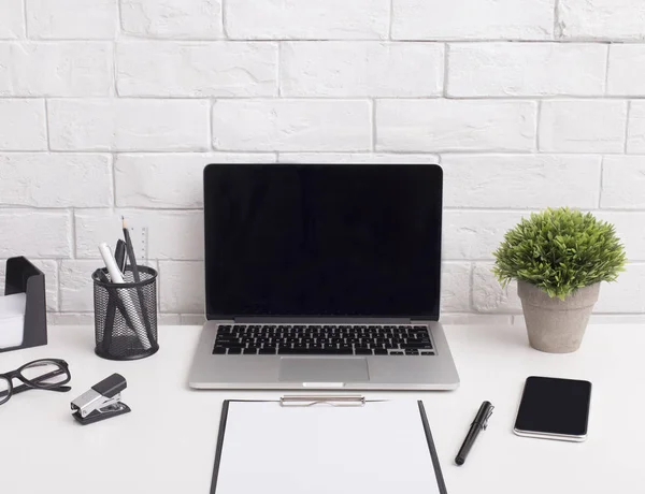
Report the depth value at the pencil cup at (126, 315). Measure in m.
1.55 m.

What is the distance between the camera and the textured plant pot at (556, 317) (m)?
1.56 m.

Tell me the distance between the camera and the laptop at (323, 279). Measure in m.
1.64 m.

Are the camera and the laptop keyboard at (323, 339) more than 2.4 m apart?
No.

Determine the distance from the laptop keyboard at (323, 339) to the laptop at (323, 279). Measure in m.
0.09 m.

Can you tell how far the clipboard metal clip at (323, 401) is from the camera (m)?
1.43 m.

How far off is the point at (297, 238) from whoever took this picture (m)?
1.63 m.

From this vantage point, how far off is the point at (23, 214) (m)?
1.69 m.

